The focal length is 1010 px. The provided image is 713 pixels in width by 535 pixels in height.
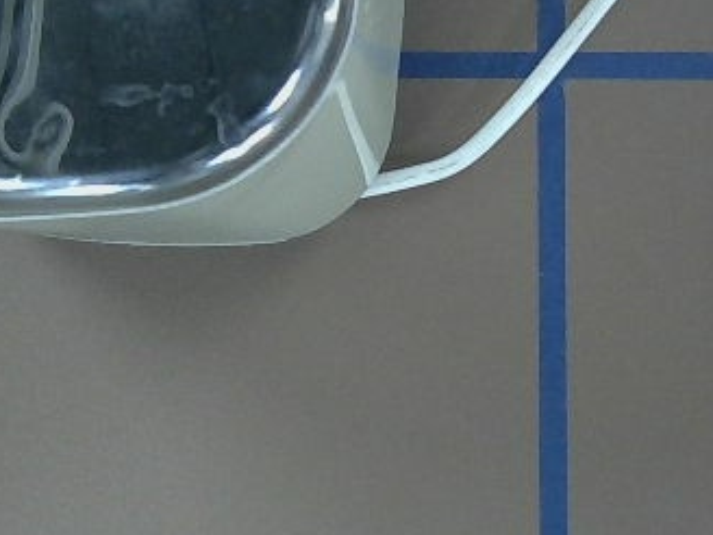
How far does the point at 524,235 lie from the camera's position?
0.36 metres

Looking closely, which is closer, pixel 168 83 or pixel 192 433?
pixel 168 83

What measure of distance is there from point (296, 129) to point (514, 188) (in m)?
0.18

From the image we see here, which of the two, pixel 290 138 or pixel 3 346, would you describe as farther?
pixel 3 346

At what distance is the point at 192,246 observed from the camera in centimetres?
36.5

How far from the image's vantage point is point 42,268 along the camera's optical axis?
0.37m

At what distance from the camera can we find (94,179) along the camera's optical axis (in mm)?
185

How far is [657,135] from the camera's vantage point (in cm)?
35.3

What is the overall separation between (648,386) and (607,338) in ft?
0.07

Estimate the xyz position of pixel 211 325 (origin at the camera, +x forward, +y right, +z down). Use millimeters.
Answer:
(367, -51, 20)

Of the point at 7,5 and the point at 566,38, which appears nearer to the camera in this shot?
the point at 7,5

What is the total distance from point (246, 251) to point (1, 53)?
0.602 ft

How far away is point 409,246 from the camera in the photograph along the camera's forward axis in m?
0.36

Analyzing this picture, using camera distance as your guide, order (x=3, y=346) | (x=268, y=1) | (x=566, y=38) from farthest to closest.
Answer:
(x=3, y=346), (x=566, y=38), (x=268, y=1)

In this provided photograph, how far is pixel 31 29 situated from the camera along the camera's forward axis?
184 mm

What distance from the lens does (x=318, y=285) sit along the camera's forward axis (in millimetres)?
363

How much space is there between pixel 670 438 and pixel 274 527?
0.14 m

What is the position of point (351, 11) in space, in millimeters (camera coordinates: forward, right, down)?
(186, -1, -47)

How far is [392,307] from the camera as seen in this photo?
361mm

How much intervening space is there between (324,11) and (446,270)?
187 mm

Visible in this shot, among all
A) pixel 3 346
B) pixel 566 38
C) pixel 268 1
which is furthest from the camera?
pixel 3 346

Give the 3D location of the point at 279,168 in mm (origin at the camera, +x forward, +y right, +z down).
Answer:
(207, -15, -20)

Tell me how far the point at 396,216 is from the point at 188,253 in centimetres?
7.5
